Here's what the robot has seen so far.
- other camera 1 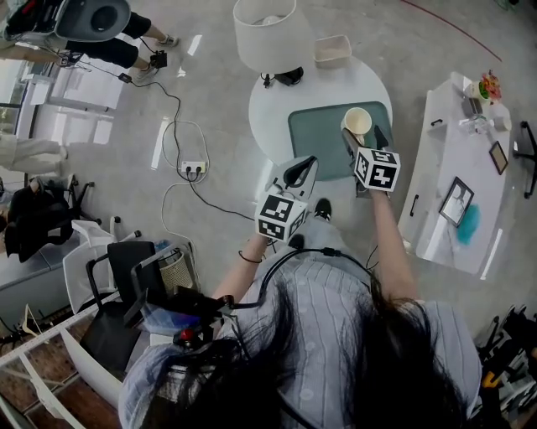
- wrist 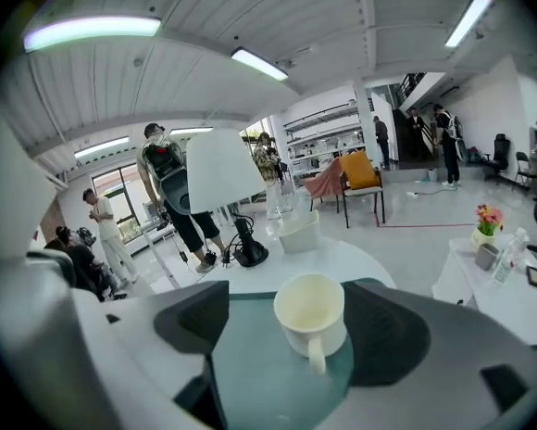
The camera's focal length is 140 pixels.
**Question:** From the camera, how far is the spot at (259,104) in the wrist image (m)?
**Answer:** 3.22

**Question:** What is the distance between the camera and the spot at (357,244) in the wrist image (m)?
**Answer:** 1.24

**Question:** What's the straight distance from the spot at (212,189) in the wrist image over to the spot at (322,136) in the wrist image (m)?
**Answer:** 3.44

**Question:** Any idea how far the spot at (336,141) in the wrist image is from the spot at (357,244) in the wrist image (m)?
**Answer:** 2.58

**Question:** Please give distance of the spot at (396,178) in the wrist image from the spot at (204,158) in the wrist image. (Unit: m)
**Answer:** 3.75

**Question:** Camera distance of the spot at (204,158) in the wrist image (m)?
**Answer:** 0.28

